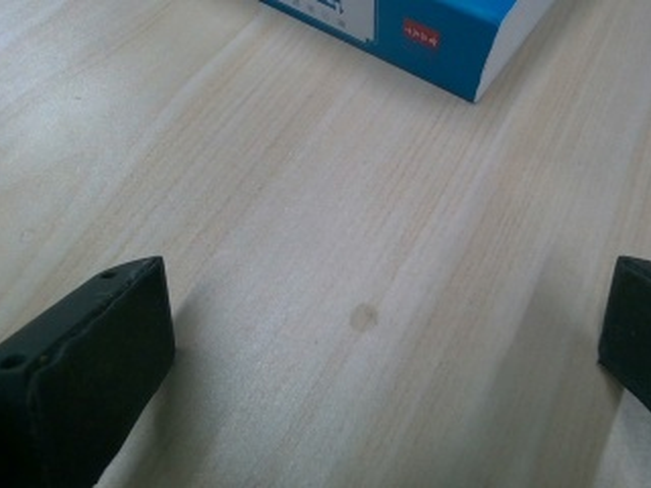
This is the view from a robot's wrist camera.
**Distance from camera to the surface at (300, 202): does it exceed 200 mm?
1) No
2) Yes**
1

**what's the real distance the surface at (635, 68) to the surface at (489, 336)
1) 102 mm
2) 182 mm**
1

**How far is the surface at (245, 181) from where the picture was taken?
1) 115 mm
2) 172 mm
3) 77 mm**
1

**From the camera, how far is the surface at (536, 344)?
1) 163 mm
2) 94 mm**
2

